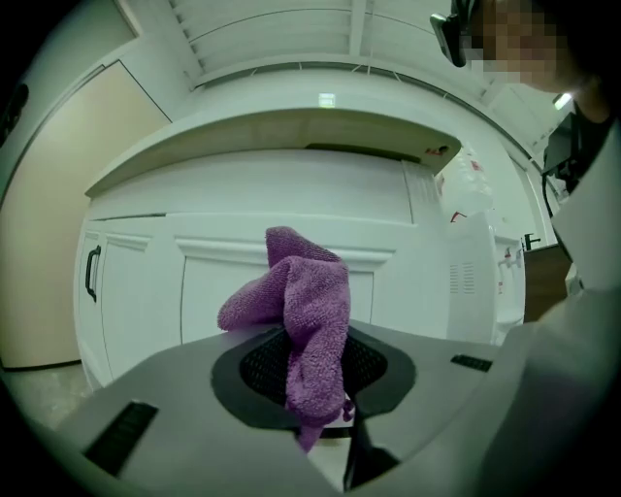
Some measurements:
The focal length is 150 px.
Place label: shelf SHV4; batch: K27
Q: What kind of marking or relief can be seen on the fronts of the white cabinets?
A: The white cabinet fronts have molded trim that forms rectangular panels.
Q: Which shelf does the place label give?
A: The place label gives shelf SHV4.
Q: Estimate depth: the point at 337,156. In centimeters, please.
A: 15.7 cm
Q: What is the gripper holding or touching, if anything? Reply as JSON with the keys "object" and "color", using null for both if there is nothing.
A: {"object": "cloth", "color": "purple"}
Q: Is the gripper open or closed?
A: The gripper is closed on the item between its jaws.
